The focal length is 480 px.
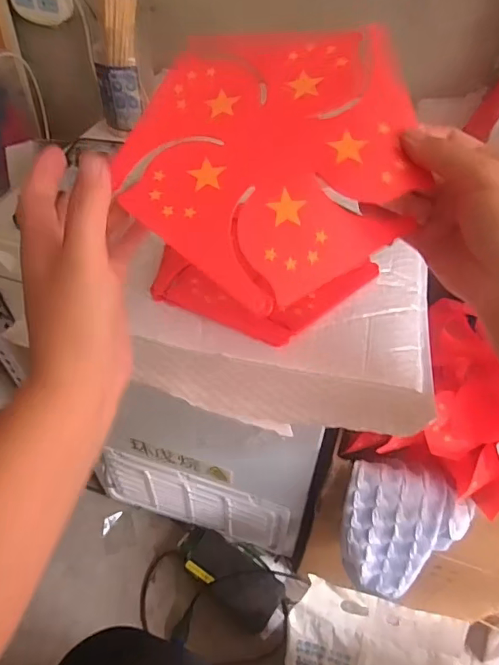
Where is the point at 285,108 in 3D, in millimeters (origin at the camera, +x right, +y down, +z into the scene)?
(22, -133, 286)

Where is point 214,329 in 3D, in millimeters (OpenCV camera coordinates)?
(-28, -3, 382)

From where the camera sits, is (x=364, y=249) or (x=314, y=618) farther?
(x=314, y=618)

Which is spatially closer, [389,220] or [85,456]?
[85,456]

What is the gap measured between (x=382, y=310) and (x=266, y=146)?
0.582ft

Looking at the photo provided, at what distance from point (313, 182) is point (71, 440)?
7.50 inches

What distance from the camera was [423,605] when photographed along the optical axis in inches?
29.07

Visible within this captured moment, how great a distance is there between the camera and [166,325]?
38.0cm

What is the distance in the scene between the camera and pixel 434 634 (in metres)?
0.554

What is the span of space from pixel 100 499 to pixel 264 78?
33.69 inches

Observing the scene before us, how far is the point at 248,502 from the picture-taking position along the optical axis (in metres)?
0.721

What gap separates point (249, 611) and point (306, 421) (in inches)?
23.50

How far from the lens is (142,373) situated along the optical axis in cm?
33.9

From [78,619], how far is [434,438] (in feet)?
2.267

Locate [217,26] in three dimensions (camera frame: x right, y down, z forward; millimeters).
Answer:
(-47, -450, 709)

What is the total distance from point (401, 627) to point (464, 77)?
71.4 centimetres

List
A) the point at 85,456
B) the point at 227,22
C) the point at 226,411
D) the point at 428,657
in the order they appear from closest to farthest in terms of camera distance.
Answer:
the point at 85,456 < the point at 226,411 < the point at 428,657 < the point at 227,22

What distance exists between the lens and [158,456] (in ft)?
2.322

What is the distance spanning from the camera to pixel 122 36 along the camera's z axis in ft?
1.759

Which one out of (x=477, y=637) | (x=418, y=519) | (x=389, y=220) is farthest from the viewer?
(x=477, y=637)

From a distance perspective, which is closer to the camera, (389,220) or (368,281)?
(389,220)

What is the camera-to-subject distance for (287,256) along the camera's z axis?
26.6 cm

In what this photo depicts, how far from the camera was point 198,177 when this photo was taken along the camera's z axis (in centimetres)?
27.7
